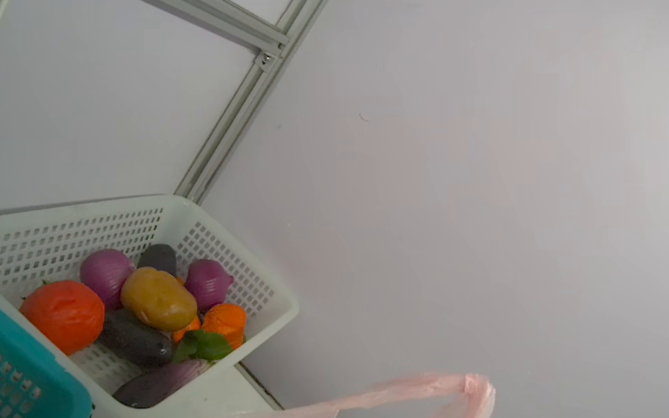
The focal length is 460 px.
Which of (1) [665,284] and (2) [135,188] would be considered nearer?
(1) [665,284]

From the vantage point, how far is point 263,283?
77.2cm

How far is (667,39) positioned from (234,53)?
1.893 ft

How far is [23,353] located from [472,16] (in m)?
0.593

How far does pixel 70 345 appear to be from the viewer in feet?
1.849

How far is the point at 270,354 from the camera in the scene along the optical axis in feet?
2.617

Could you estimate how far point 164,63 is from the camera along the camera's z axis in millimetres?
638

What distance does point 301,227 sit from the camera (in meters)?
0.758

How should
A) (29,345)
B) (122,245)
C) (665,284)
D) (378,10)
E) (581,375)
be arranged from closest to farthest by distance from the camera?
(29,345) → (665,284) → (581,375) → (378,10) → (122,245)

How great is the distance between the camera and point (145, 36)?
0.591 metres

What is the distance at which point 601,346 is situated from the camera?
55.9 centimetres

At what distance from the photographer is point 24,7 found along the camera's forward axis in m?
0.490

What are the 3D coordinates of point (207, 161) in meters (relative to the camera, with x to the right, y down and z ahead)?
(-0.189, -0.071, 0.802)

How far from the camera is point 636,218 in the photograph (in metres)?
0.531

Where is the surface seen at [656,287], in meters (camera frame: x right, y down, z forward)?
(0.412, 0.095, 0.524)

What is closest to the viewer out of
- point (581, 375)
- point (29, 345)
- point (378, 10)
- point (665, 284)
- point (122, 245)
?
point (29, 345)

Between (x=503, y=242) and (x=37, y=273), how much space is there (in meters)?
0.569

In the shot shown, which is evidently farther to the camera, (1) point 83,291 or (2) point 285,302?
(2) point 285,302

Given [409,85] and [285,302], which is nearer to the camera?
[409,85]

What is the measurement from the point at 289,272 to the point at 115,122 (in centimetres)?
30.1

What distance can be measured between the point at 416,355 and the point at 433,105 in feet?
1.129

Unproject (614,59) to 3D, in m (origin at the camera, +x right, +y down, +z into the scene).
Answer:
(0.355, -0.179, 0.533)

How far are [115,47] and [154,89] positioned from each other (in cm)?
8.3
